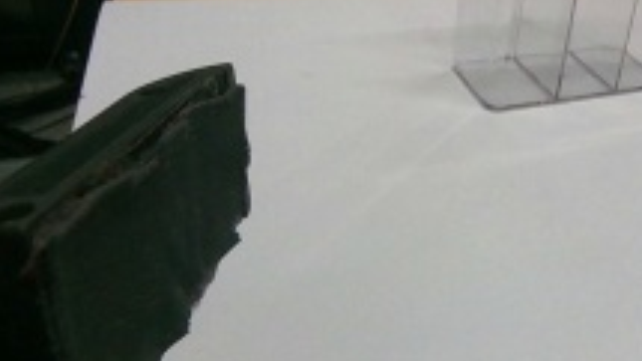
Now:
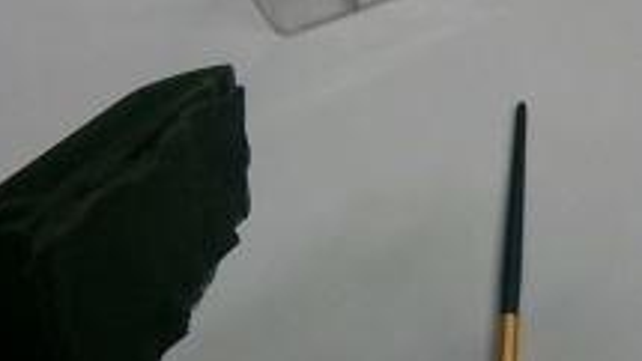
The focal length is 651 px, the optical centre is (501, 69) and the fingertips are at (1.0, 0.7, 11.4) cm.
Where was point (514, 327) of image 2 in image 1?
out of view
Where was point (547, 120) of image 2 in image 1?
out of view
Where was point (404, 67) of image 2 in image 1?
[603, 148]
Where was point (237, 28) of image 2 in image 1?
[449, 101]
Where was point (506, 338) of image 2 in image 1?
out of view
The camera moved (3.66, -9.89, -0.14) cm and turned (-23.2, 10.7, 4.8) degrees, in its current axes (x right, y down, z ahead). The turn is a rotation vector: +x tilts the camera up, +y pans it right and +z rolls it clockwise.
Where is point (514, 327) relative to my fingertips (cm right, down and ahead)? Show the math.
Match in image 1: out of view, so can't triangulate
Depth by eye ≈ 25.1 cm
Right of the camera = (x - centre x) · depth / focal length = (514 - 501) · 25.1 / 651 = 0.5 cm
Down from the camera = (y - centre y) · depth / focal length = (327 - 69) · 25.1 / 651 = 9.9 cm
Offset = (right, down, depth) - fingertips = (0.5, 9.9, 25.1) - (1.0, 0.7, 11.4) = (-0.5, 9.2, 13.7) cm
Between the fingers? no
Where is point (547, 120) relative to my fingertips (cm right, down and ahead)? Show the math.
Match in image 1: out of view, so can't triangulate
Depth by eye ≈ 32.7 cm
Right of the camera = (x - centre x) · depth / focal length = (547 - 501) · 32.7 / 651 = 2.3 cm
Down from the camera = (y - centre y) · depth / focal length = (120 - 69) · 32.7 / 651 = 2.6 cm
Offset = (right, down, depth) - fingertips = (2.3, 2.6, 32.7) - (1.0, 0.7, 11.4) = (1.3, 1.9, 21.3) cm
Between the fingers? no
